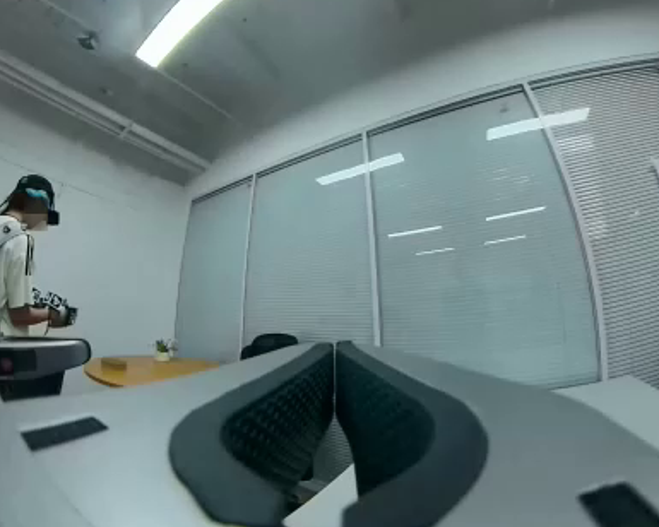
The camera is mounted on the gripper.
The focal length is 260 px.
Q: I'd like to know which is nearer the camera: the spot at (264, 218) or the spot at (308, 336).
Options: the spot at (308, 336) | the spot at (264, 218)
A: the spot at (308, 336)
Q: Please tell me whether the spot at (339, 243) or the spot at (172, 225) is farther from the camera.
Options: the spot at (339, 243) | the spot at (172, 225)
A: the spot at (172, 225)
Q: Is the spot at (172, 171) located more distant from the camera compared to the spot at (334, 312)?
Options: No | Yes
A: Yes
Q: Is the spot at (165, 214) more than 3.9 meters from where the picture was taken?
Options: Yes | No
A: No
